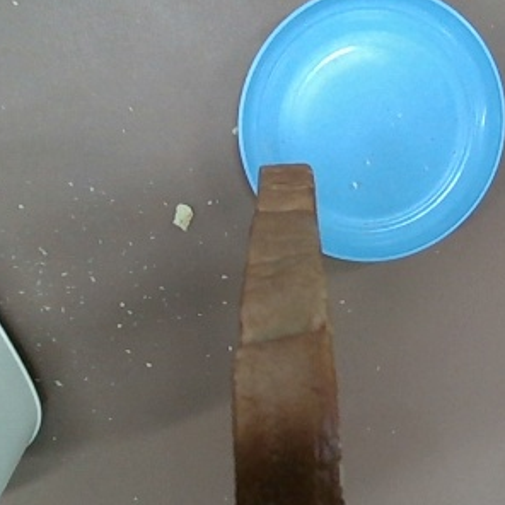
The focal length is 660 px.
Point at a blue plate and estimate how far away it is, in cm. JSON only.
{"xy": [374, 87], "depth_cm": 48.6}
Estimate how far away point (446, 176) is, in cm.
51.4
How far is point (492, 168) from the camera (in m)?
0.507
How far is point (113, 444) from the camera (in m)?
0.540
